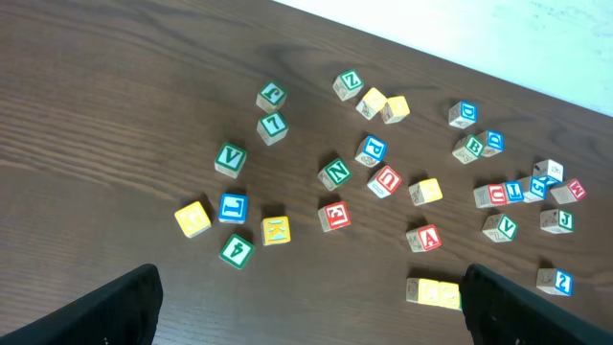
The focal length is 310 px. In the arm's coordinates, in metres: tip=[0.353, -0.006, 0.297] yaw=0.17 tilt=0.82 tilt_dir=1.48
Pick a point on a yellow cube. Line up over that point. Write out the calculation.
Yellow cube: pixel (192, 218)
Going straight down, the gripper lands at: (240, 278)
Offset right in the picture ≈ -0.060 m
Offset up in the picture ≈ 0.063 m
Picture right, in the arm's axes = (cos(yaw), sin(yaw)) = (cos(0.17), sin(0.17)) = (0.986, 0.169)
Picture up, in the arm's axes = (-sin(yaw), cos(yaw)) = (-0.169, 0.986)
Move = offset right × picture right + offset up × picture up = -0.060 × (0.986, 0.169) + 0.063 × (-0.169, 0.986) = (-0.070, 0.052) m
Target = tip + move = (0.353, -0.006) + (-0.070, 0.052) = (0.283, 0.046) m
Length of the move = √((-0.070)² + 0.052²) = 0.087 m
Lined up before moving (within 0.02 m)? 0.087 ≥ 0.02, so no
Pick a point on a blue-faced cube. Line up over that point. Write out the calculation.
Blue-faced cube: pixel (235, 202)
Going straight down, the gripper lands at: (240, 278)
Offset right in the picture ≈ -0.016 m
Offset up in the picture ≈ 0.085 m
Picture right, in the arm's axes = (cos(yaw), sin(yaw)) = (cos(0.17), sin(0.17)) = (0.986, 0.169)
Picture up, in the arm's axes = (-sin(yaw), cos(yaw)) = (-0.169, 0.986)
Move = offset right × picture right + offset up × picture up = -0.016 × (0.986, 0.169) + 0.085 × (-0.169, 0.986) = (-0.030, 0.081) m
Target = tip + move = (0.353, -0.006) + (-0.030, 0.081) = (0.323, 0.075) m
Length of the move = √((-0.030)² + 0.081²) = 0.086 m
Lined up before moving (within 0.02 m)? 0.086 ≥ 0.02, so no
